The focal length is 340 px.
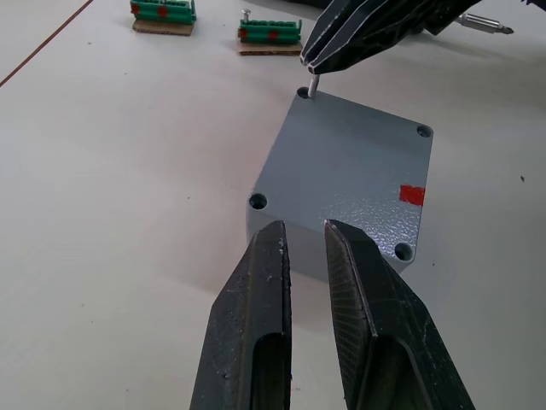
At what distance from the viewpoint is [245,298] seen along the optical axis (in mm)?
66

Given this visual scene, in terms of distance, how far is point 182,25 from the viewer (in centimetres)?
26.2

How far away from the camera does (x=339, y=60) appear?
5.75 inches

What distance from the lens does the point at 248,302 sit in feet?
0.207

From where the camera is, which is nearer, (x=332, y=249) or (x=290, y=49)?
(x=332, y=249)

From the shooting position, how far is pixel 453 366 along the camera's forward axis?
0.057m

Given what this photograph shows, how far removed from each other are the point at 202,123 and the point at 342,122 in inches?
4.19

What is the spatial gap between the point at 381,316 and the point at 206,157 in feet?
0.567

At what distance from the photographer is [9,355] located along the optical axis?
0.155 meters

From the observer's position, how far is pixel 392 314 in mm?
62

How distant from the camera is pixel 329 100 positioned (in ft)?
0.547

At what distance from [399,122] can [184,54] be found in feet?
0.581

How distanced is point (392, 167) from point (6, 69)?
26.9 cm

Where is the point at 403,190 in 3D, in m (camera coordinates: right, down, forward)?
(0.058, -0.006, 0.150)

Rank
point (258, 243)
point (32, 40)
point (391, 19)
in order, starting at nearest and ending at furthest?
point (258, 243)
point (391, 19)
point (32, 40)

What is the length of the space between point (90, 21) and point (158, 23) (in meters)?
0.057

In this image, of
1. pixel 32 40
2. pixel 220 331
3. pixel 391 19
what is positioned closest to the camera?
pixel 220 331

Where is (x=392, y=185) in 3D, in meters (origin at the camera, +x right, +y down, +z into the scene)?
(0.053, -0.008, 0.150)

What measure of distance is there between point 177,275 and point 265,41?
187mm

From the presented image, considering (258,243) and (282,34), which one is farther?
(282,34)

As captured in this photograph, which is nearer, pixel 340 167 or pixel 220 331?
pixel 220 331

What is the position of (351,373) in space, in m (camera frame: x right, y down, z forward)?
(0.016, 0.034, 0.067)

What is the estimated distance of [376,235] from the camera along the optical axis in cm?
13.6
